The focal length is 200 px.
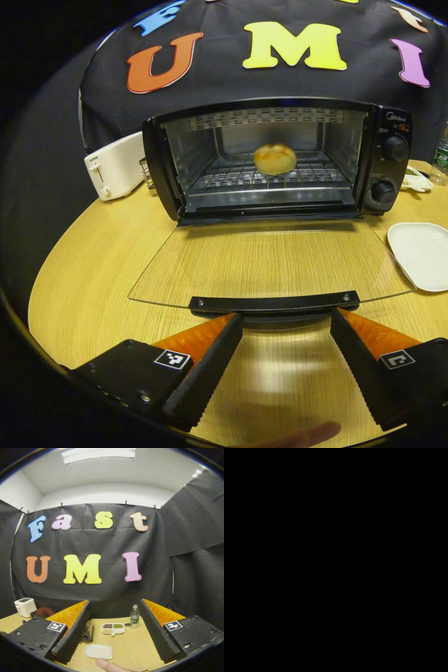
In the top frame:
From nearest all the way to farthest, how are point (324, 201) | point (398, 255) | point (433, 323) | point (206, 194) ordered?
point (433, 323), point (398, 255), point (324, 201), point (206, 194)

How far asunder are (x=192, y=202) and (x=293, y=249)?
0.176m

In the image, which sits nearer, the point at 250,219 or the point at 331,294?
the point at 331,294

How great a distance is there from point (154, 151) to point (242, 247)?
0.192 m

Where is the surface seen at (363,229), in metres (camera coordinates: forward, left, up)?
(0.239, -0.203, -0.009)

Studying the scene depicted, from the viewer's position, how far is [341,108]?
157 mm

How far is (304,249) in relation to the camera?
24.1cm

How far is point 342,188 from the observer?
0.785 feet

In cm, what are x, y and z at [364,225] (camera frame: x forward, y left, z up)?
(24.5, -21.0, -0.2)

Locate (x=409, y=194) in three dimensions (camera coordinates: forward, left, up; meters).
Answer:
(0.276, -0.378, 0.078)

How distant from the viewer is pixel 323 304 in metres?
0.136

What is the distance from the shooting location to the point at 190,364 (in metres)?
0.073

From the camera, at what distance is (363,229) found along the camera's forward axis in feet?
0.789

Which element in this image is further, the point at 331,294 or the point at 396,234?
the point at 396,234

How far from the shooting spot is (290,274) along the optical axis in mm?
216

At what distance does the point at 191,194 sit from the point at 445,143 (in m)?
0.582

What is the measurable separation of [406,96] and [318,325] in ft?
2.691

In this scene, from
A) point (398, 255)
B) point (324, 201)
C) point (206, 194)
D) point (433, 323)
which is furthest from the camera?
point (206, 194)

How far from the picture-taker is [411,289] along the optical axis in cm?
13.8

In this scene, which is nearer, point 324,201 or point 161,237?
point 324,201

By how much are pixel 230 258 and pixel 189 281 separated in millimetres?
65

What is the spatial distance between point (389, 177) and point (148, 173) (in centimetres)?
49.7

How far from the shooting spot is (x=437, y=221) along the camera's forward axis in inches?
7.72
